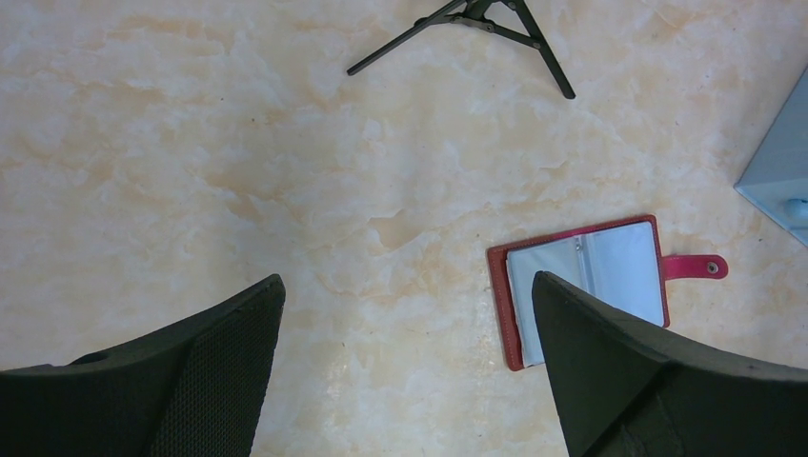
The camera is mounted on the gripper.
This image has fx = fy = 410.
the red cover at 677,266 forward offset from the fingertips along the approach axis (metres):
0.130
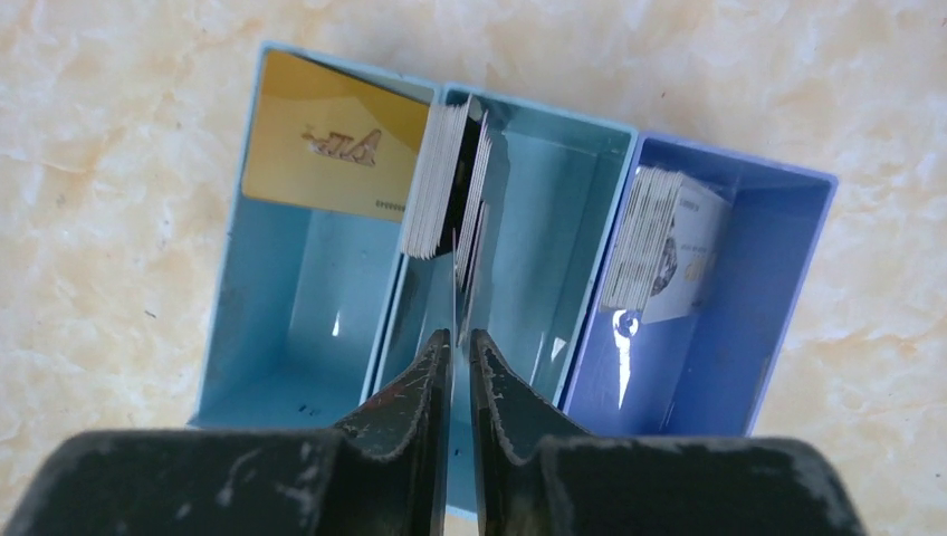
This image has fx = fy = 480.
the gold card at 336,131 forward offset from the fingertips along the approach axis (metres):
0.089
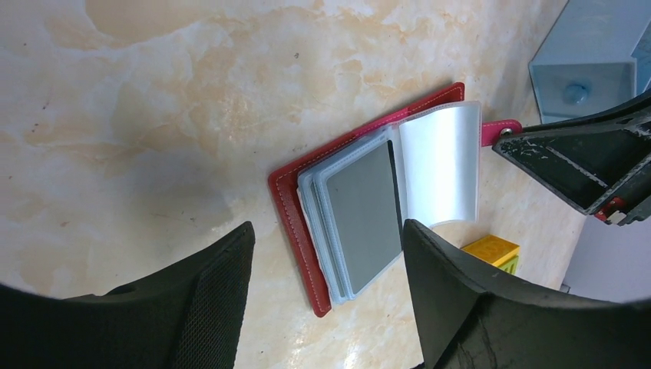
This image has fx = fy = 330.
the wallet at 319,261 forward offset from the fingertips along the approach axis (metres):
0.008
